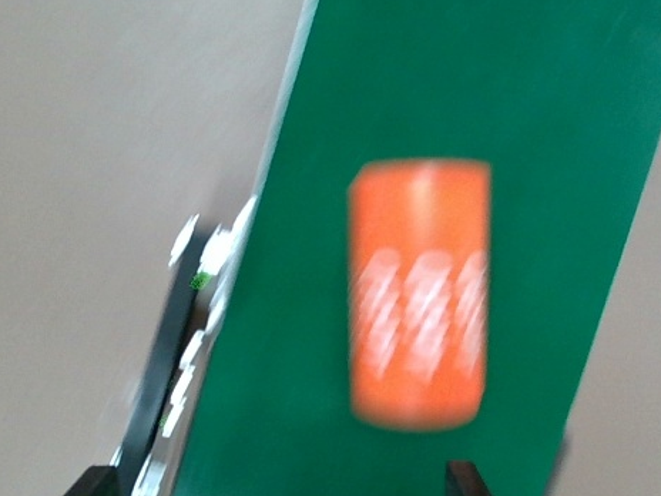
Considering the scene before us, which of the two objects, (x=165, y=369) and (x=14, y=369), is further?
(x=14, y=369)

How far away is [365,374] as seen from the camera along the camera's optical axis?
21.0 cm

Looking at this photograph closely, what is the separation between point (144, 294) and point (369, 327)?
0.420 feet

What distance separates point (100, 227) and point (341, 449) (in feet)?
0.518

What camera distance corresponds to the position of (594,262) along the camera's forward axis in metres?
0.220

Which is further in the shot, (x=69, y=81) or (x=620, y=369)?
(x=620, y=369)

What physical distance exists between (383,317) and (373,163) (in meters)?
0.058

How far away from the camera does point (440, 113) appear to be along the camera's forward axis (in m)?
0.212

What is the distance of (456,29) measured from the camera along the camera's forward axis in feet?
0.691

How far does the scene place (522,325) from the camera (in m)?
0.220

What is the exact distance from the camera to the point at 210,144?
0.899 ft

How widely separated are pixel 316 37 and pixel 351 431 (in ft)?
0.499

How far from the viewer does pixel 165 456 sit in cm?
21.6

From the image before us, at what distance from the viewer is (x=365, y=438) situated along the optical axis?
0.219 metres

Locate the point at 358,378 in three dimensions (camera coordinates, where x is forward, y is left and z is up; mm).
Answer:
(214, -11, -51)

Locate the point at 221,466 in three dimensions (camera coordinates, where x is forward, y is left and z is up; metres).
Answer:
(0.215, 0.043, -0.087)

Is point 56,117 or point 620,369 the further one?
point 620,369
